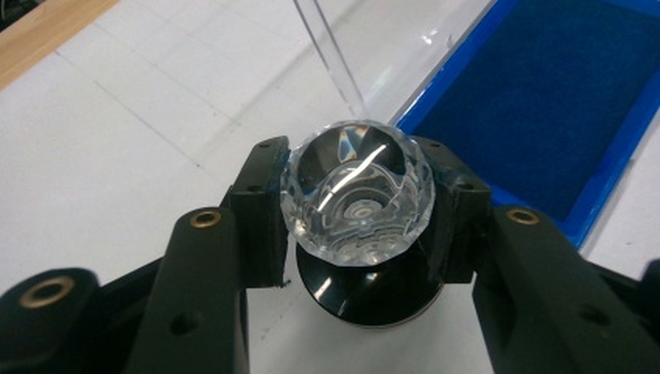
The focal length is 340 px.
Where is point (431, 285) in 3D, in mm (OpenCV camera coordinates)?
(30, 29, 99)

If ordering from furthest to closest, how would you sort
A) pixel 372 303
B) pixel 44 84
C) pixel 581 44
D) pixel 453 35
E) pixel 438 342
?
pixel 44 84
pixel 453 35
pixel 581 44
pixel 438 342
pixel 372 303

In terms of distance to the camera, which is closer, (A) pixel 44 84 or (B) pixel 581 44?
(B) pixel 581 44

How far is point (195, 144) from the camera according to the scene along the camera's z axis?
0.581ft

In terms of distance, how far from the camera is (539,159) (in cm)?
13.3

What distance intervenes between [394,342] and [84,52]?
0.26 metres

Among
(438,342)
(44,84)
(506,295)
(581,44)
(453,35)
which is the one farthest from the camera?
(44,84)

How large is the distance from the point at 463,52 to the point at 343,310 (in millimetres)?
130

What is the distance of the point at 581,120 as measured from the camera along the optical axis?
0.453 ft

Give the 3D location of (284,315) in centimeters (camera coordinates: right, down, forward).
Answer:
(-1.9, 5.1, 13.5)

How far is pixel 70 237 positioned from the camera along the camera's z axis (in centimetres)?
16.3

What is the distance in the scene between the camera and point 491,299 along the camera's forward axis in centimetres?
7.6

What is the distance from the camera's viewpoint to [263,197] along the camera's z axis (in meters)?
0.08

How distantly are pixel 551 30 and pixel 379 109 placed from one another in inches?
3.48

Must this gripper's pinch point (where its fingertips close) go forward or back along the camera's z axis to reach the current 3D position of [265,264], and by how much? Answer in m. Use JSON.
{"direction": "back", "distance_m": 0.022}

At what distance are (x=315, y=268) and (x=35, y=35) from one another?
1.015 feet

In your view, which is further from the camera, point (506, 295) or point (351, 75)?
point (351, 75)

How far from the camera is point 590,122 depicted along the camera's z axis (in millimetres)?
137

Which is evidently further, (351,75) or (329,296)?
(351,75)

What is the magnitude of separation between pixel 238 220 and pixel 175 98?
14.2 centimetres

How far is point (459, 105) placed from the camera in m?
0.15

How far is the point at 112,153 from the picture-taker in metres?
0.18

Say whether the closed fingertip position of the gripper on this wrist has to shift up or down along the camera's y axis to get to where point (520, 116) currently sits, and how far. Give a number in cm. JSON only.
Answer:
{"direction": "up", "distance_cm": 2.6}

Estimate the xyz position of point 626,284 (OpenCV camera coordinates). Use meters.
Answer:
(0.060, 0.020, 0.068)

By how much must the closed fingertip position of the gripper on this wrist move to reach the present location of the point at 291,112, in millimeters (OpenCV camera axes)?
(-25, -34, 69)

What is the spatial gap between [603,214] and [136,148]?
0.729ft

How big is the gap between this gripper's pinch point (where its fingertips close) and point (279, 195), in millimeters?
28
